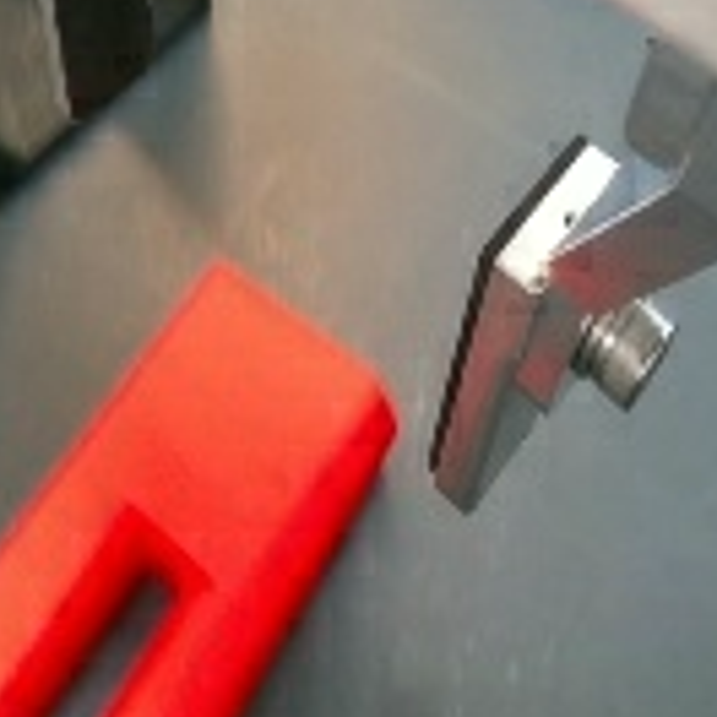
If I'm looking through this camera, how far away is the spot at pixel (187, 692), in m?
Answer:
0.152 m
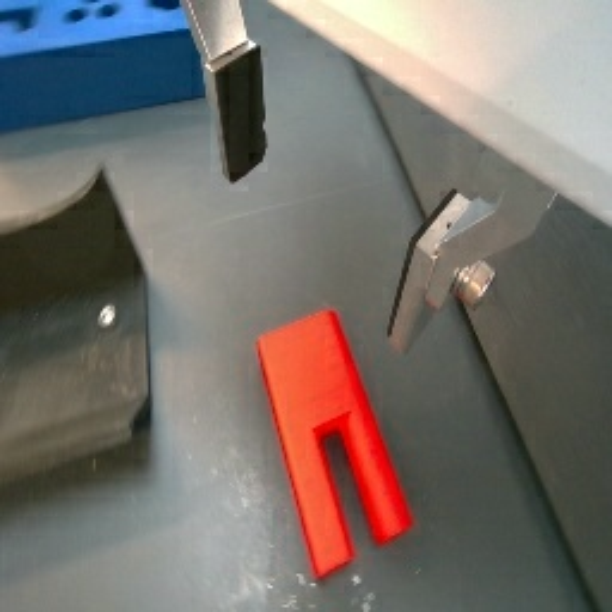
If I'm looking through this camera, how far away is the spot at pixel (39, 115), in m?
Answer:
0.329 m
